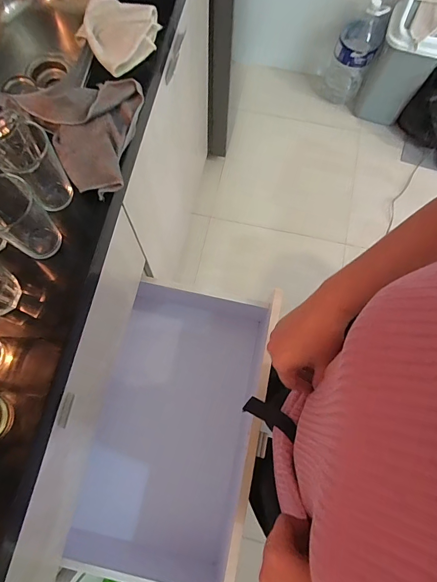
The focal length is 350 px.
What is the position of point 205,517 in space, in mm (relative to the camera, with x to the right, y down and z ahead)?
(-34, 583, 852)

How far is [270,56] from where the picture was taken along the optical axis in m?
1.608

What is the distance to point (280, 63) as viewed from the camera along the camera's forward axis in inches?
64.20

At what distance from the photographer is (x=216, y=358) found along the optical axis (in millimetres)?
1002

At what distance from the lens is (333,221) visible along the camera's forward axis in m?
1.631

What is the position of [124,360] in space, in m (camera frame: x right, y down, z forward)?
(-0.262, 0.196, 0.933)

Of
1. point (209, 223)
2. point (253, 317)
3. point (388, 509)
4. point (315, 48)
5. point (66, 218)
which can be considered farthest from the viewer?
point (315, 48)

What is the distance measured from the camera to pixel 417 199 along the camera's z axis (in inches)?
61.82

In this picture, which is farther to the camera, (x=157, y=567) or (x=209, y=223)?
(x=209, y=223)

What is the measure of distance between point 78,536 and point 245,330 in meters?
0.629

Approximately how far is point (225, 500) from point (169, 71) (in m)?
1.018

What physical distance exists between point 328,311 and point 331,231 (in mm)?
1339

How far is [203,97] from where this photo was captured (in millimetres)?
1215

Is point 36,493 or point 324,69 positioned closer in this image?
point 36,493

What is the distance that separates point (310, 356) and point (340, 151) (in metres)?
1.454

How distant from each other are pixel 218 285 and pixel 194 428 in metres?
0.529

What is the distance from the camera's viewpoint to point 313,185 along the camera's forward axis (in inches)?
63.98

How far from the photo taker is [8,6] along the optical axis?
2.533 feet

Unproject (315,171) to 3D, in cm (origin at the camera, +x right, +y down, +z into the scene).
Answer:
(43.3, -53.4, 161.6)

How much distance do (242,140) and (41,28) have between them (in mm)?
898

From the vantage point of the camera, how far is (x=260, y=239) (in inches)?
55.79

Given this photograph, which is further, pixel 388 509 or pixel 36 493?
pixel 36 493

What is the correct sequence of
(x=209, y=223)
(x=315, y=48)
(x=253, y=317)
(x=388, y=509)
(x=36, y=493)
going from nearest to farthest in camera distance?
(x=388, y=509) → (x=36, y=493) → (x=253, y=317) → (x=209, y=223) → (x=315, y=48)
